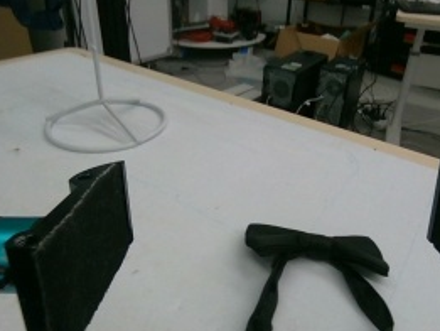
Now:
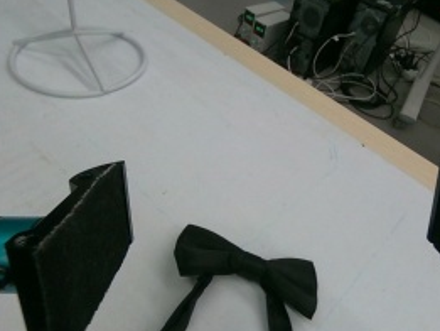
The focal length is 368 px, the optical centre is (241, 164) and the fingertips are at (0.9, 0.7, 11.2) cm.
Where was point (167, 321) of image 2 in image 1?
[260, 298]
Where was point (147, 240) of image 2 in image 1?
[214, 246]
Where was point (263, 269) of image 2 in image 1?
[330, 244]
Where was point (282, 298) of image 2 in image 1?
[354, 266]
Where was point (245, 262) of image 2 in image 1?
[312, 241]
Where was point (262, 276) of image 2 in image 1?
[331, 250]
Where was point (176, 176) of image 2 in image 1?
[222, 194]
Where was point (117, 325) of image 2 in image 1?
[211, 314]
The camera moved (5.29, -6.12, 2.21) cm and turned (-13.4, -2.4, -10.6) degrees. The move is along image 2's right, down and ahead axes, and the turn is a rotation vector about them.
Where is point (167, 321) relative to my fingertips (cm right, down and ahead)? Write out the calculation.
Same point in image 1: (260, 298)
Lens distortion: small
Corrected for the turn = (260, 298) rotated by (13.4, 2.4, 10.6) degrees = (258, 210)
Disparity in y = 210 − 321 = -111 px
Pixels from centre = 210 − 164 = 46 px
Depth = (focal length × move down − pixels from centre × move ahead) / disparity = (368 × (-6.12) − 46 × 2.21) / (-111) = (-2252.16 − 101.66) / (-111) = -2353.82 / (-111) = 21.2 cm
Right of the camera = (x − centre x) × depth / focal length = (167 − 241) × 21.2 / 368 = -4.3 cm
Down from the camera = (y − centre y) × depth / focal length = (321 − 164) × 21.2 / 368 = 9.0 cm
Offset = (right, down, depth) − fingertips = (-4.3, 9.0, 21.2) − (0.9, 0.7, 11.2) = (-5.2, 8.3, 10.0) cm
Would closing now pinch that exact spot? no
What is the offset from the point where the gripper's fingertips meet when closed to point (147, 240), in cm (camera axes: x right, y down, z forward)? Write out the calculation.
Same point in image 1: (214, 246)
Lens distortion: small
Corrected for the turn = (214, 246) rotated by (13.4, 2.4, 10.6) degrees = (223, 154)
Disparity in y = 154 − 240 = -86 px
Pixels from centre = 154 − 164 = -10 px
Depth = (focal length × move down − pixels from centre × move ahead) / disparity = (368 × (-6.12) − (-10) × 2.21) / (-86) = (-2252.16 − (-22.1)) / (-86) = -2230.06 / (-86) = 25.9 cm
Right of the camera = (x − centre x) × depth / focal length = (147 − 241) × 25.9 / 368 = -6.6 cm
Down from the camera = (y − centre y) × depth / focal length = (240 − 164) × 25.9 / 368 = 5.3 cm
Offset = (right, down, depth) − fingertips = (-6.6, 5.3, 25.9) − (0.9, 0.7, 11.2) = (-7.5, 4.6, 14.7) cm
Would closing now pinch that exact spot? no
